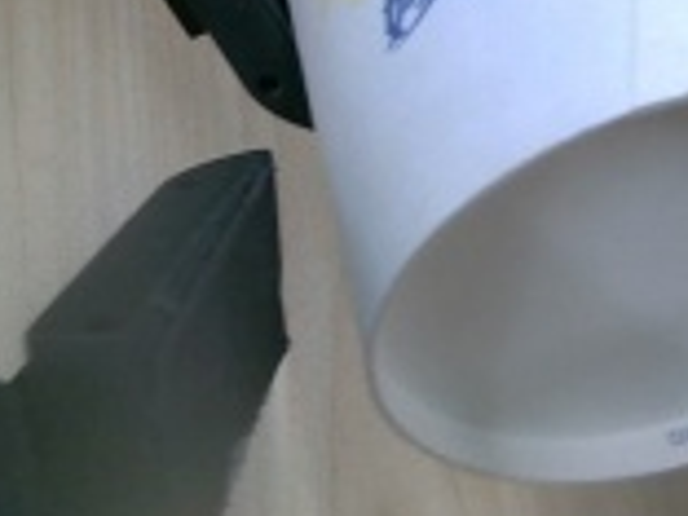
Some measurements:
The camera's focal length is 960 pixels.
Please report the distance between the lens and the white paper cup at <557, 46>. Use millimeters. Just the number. 68
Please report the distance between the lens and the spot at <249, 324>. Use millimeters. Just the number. 89
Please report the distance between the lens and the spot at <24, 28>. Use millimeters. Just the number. 189
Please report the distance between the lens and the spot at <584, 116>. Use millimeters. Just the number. 65
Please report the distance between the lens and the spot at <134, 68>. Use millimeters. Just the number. 181
